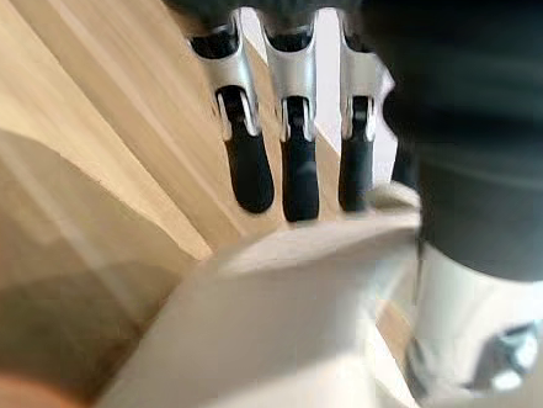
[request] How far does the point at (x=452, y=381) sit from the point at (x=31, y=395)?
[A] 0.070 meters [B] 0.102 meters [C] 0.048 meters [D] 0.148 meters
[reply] B
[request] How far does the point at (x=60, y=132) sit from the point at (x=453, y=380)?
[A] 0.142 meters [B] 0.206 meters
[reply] A
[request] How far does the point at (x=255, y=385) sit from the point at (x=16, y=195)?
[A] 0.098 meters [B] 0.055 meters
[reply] A
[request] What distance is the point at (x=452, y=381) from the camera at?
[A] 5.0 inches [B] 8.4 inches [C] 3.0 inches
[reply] C
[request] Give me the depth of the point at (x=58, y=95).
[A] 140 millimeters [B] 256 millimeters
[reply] A
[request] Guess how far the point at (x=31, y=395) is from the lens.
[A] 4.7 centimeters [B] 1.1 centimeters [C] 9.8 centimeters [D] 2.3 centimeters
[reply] C
